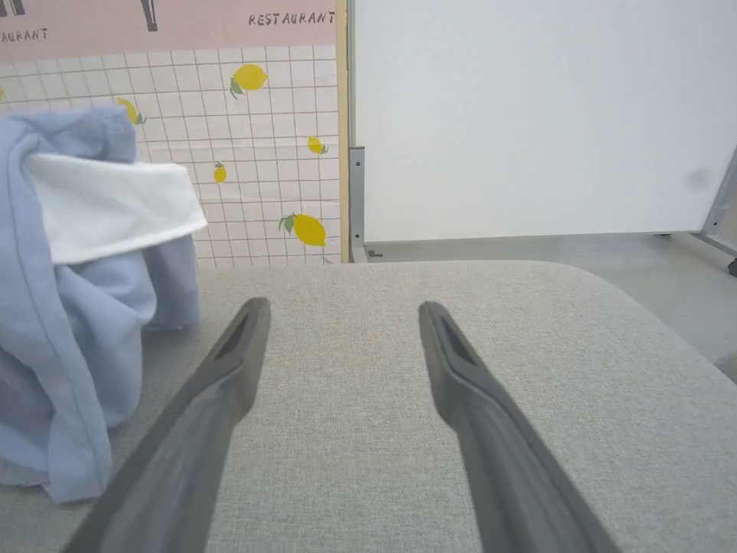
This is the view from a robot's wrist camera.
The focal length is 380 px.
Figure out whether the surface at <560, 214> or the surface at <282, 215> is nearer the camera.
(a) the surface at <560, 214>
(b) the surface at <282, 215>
(b)
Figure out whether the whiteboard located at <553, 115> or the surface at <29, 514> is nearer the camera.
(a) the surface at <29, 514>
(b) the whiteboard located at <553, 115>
(a)
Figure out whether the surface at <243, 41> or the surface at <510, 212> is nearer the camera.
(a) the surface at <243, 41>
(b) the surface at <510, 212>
(a)
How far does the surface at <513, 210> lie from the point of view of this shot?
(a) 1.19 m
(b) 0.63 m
(a)
